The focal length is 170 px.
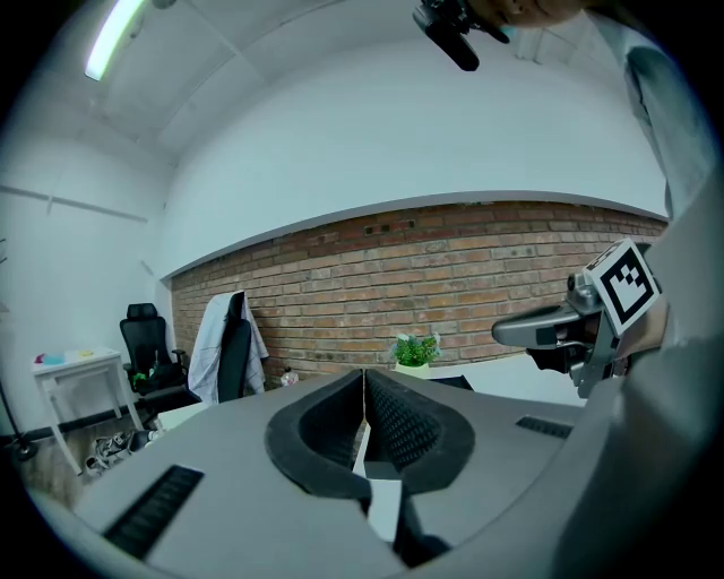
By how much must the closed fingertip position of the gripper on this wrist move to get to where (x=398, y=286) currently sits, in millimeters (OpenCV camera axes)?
(154, -68, 612)

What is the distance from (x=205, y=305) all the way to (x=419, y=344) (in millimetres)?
1591

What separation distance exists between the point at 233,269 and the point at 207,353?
0.584 meters

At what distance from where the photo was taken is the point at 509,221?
0.588 metres

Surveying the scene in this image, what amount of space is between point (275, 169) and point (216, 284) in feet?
3.083

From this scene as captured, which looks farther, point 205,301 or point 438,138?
point 205,301

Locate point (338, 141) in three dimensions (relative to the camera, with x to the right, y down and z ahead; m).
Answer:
(-0.105, -0.709, 0.664)

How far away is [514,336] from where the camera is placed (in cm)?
14.4

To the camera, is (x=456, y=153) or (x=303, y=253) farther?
(x=303, y=253)

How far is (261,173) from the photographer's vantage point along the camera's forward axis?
0.789 meters

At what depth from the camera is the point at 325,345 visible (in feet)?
2.673

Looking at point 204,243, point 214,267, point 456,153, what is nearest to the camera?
point 456,153

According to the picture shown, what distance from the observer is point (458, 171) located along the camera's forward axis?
534 mm

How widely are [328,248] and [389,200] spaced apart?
365mm

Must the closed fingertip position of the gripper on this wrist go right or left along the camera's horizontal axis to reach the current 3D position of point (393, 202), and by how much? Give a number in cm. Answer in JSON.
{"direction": "right", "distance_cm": 11.7}

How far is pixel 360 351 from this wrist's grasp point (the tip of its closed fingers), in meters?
0.694

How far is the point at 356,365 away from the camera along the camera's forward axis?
2.526 ft

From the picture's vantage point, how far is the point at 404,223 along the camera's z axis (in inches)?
28.18

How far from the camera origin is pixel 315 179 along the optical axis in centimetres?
69.0

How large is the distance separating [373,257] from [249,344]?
69.7 centimetres

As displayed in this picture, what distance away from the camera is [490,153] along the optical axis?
1.631 ft

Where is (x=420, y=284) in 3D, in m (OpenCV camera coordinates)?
(0.250, -0.024, 0.697)

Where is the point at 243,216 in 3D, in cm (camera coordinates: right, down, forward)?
(-66.0, -41.7, 81.5)

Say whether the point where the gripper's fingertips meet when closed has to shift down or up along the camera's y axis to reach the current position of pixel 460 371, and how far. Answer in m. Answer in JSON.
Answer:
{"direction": "down", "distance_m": 0.275}

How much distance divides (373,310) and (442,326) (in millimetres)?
303

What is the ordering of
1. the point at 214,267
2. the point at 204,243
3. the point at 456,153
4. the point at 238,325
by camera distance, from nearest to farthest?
the point at 456,153 → the point at 238,325 → the point at 204,243 → the point at 214,267

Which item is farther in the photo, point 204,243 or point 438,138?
point 204,243
